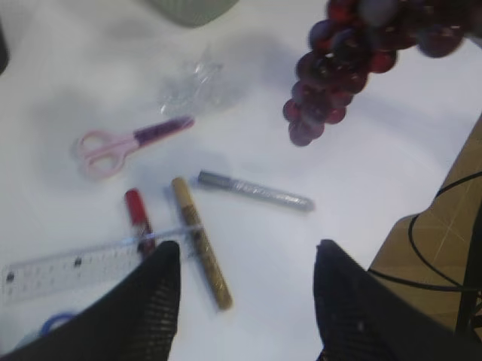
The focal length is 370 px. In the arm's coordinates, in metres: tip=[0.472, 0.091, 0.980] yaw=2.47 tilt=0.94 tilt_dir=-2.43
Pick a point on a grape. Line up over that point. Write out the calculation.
Grape: at (384, 60)
Spot straight below the gripper: (174, 342)
Error right in the picture ≈ 0.083 m
Error up in the picture ≈ 0.129 m
Picture right, in the arm's axes = (cos(yaw), sin(yaw)) = (cos(2.47), sin(2.47)) = (-0.783, 0.622)
Picture up, in the arm's axes = (-sin(yaw), cos(yaw)) = (-0.622, -0.783)
Move = error right × picture right + error up × picture up = 0.083 × (-0.783, 0.622) + 0.129 × (-0.622, -0.783) = (-0.145, -0.049) m
New position = tip + move = (0.472, 0.091) + (-0.145, -0.049) = (0.327, 0.042) m
Length of the move = √((-0.145)² + (-0.049)²) = 0.153 m
Already lined up (within 0.02 m)? 0.153 ≥ 0.02, so no
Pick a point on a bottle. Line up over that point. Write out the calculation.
Bottle: at (191, 13)
Spot straight below the gripper: (174, 342)
Error right in the picture ≈ -0.020 m (as if seen from straight overhead; perspective puts the point's pixel right of the landing spot)
Error up in the picture ≈ 0.363 m
Picture right, in the arm's axes = (cos(yaw), sin(yaw)) = (cos(2.47), sin(2.47)) = (-0.783, 0.622)
Picture up, in the arm's axes = (-sin(yaw), cos(yaw)) = (-0.622, -0.783)
Move = error right × picture right + error up × picture up = -0.020 × (-0.783, 0.622) + 0.363 × (-0.622, -0.783) = (-0.210, -0.297) m
New position = tip + move = (0.472, 0.091) + (-0.210, -0.297) = (0.262, -0.206) m
Length of the move = √((-0.210)² + (-0.297)²) = 0.364 m
Already lined up (within 0.02 m)? 0.364 ≥ 0.02, so no
